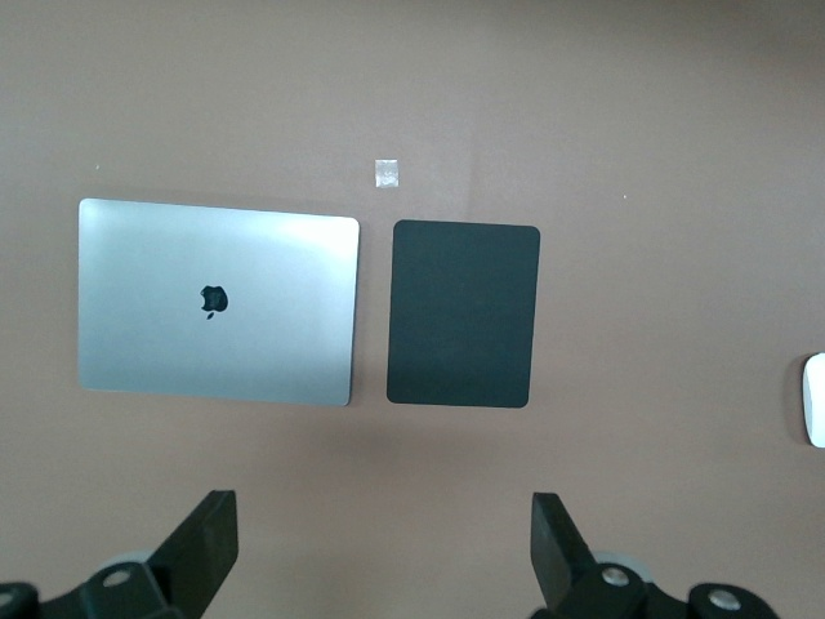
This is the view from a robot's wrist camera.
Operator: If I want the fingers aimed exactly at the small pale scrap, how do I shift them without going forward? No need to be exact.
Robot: Left: 2cm; up: 19cm.
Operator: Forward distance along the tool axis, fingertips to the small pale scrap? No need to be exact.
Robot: 40cm.
